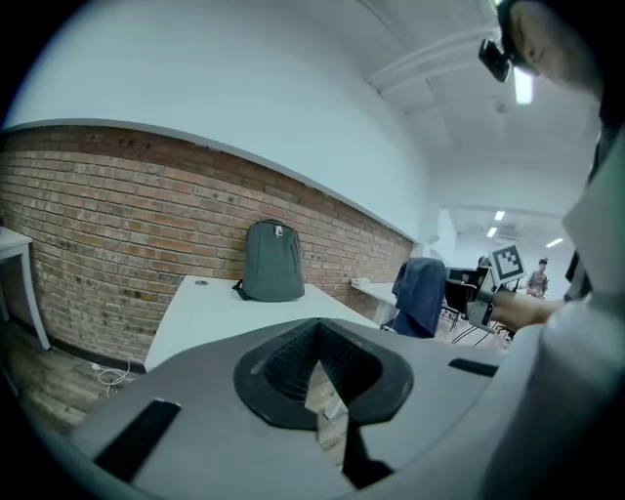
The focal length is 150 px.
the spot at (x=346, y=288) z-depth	51.6 inches
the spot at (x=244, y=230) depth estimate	30.3 inches
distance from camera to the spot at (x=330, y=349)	3.5 inches
